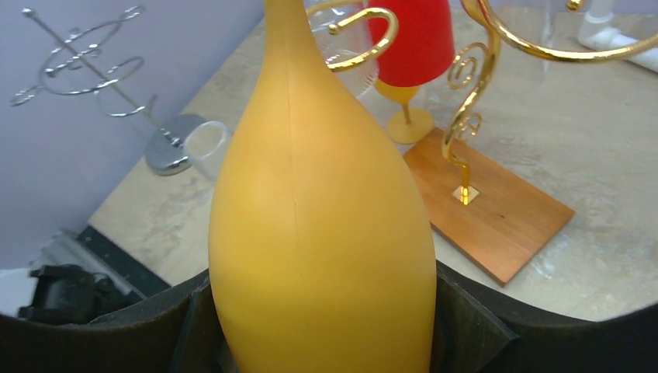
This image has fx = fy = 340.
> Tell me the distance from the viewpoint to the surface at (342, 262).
Approx. 7.5 centimetres
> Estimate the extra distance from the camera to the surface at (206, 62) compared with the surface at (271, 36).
Approx. 73.1 centimetres
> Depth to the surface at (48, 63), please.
Approx. 56.7 centimetres
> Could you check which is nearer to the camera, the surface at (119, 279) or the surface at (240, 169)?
The surface at (240, 169)
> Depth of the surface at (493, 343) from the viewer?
Approx. 7.1 centimetres
